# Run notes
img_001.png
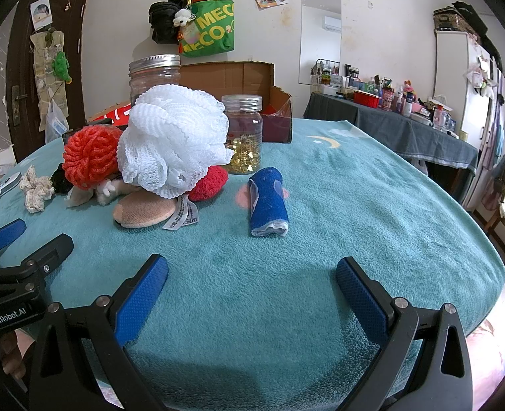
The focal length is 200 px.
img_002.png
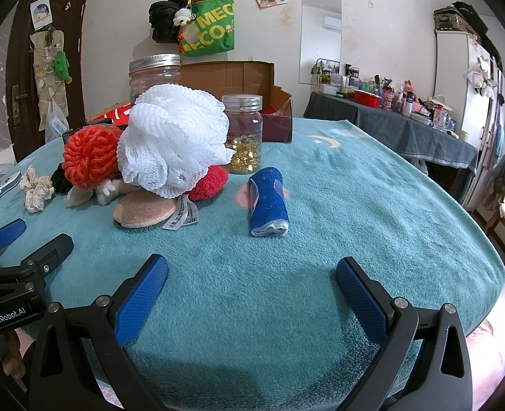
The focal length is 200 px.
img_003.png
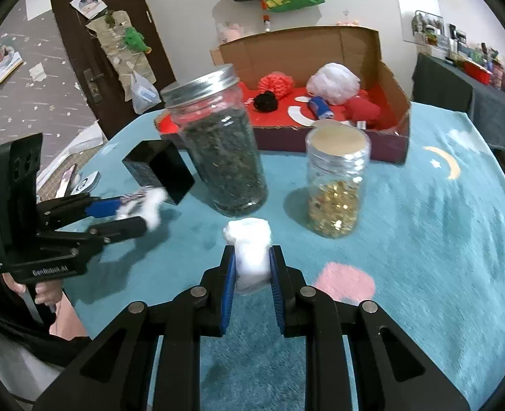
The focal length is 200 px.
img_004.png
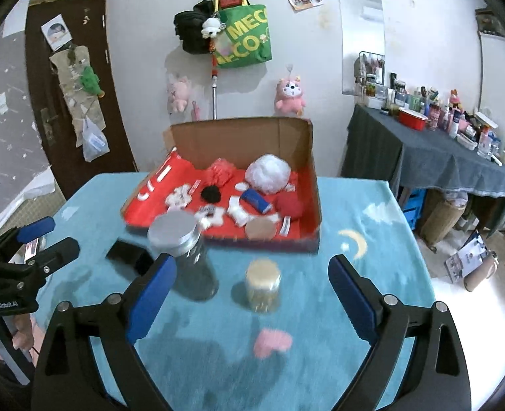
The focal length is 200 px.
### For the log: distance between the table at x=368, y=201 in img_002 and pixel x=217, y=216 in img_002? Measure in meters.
0.139

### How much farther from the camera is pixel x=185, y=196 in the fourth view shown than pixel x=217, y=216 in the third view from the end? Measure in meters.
0.280

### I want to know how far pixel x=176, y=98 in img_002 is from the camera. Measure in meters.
0.114

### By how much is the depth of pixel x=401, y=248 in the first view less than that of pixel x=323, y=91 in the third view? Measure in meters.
0.167

